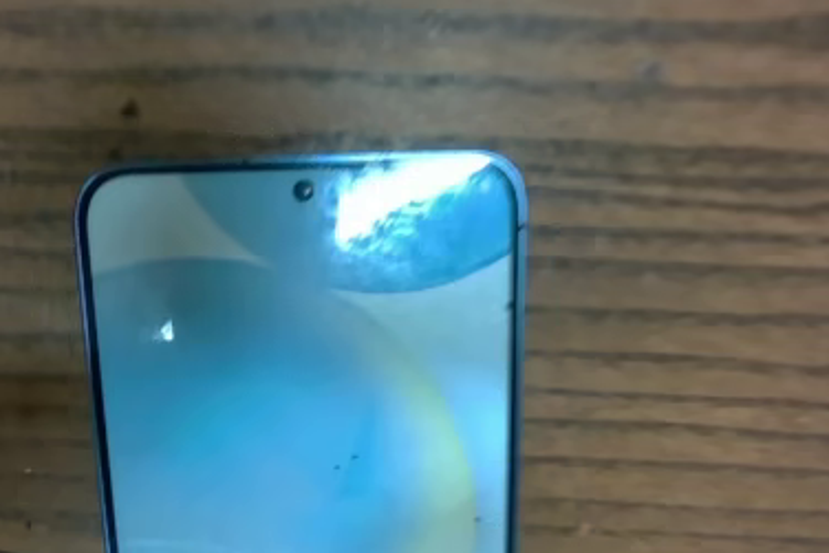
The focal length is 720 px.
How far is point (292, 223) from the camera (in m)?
0.118
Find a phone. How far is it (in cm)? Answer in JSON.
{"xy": [300, 283], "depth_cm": 12.0}
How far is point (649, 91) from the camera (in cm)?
13.0
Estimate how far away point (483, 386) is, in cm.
12.7
